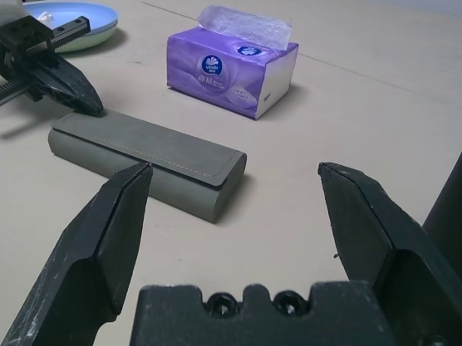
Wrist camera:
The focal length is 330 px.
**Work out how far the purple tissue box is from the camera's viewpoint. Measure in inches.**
12.9 inches

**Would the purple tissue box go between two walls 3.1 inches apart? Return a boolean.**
false

